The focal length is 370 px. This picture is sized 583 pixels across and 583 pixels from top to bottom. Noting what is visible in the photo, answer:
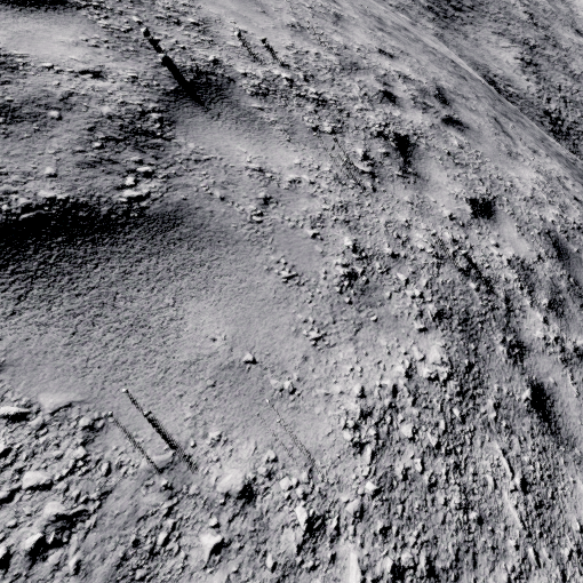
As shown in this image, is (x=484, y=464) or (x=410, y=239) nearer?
(x=484, y=464)

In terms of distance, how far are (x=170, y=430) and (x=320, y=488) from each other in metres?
0.59

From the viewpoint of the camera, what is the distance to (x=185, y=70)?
273 centimetres

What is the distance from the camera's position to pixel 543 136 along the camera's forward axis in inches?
559

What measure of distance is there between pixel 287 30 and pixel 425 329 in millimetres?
4124

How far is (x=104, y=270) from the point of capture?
1.45 m

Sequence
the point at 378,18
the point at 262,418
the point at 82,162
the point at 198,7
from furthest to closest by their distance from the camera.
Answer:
1. the point at 378,18
2. the point at 198,7
3. the point at 82,162
4. the point at 262,418

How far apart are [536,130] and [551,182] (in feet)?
31.5

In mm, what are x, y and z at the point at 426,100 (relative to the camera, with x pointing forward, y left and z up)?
(5783, -2012, 2837)

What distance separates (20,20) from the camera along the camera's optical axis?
217 centimetres

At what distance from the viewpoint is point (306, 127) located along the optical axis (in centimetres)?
312

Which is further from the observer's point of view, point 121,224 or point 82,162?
point 82,162

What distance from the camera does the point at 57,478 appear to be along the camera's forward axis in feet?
3.21

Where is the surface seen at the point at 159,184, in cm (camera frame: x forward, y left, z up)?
(189, 68, 54)

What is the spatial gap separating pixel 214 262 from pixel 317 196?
1091 millimetres

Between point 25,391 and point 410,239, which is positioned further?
point 410,239

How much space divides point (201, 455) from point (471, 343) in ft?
6.09

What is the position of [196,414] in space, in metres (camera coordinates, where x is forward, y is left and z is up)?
(1.27, 0.34, -0.44)

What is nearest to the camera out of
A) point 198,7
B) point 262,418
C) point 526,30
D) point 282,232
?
point 262,418

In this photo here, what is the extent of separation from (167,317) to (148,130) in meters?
1.24

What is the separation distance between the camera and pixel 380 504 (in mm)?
1381

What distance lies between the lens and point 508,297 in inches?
117

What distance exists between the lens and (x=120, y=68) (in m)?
2.36
